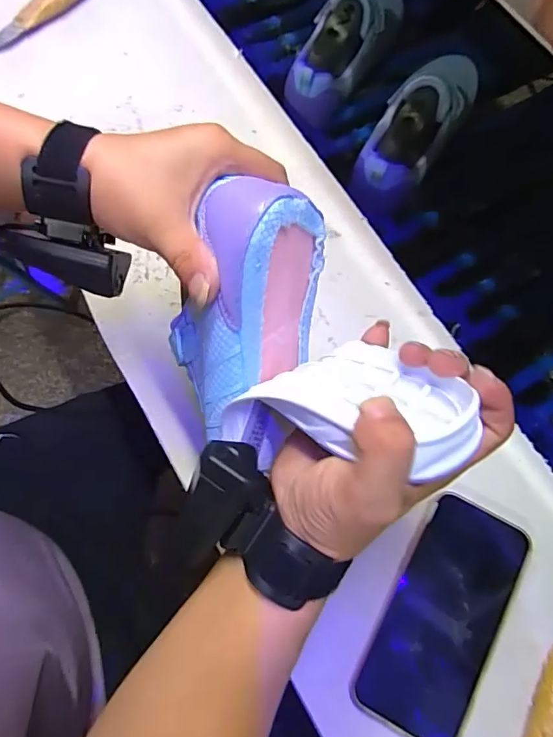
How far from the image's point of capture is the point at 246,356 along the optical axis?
0.909 ft

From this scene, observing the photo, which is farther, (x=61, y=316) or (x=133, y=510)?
(x=61, y=316)

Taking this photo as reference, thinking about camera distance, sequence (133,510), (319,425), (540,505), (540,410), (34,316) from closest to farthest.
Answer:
1. (319,425)
2. (540,505)
3. (540,410)
4. (133,510)
5. (34,316)

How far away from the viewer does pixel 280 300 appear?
0.29 m

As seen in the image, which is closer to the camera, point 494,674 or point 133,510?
point 494,674

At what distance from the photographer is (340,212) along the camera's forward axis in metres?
0.48

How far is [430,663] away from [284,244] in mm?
312

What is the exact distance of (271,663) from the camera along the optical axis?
25.0 centimetres

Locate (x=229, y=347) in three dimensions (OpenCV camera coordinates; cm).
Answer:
(-2.6, -1.1, 27.4)

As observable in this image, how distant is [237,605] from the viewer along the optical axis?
10.08 inches

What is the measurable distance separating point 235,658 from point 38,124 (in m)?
0.30

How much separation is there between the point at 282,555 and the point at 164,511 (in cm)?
39.2

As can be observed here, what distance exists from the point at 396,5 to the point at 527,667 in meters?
0.74

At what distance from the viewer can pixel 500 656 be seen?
1.144 feet

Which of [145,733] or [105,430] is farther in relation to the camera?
[105,430]

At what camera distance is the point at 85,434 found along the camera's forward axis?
0.61m

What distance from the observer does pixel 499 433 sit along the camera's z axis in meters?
0.25

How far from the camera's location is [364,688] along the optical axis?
33.9 cm

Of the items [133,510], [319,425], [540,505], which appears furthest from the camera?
[133,510]

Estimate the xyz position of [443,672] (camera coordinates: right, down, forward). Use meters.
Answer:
(0.120, 0.219, 0.344)

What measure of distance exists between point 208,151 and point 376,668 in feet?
1.19

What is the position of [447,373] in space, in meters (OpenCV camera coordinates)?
(0.092, 0.003, 0.262)

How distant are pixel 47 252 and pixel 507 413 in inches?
11.39
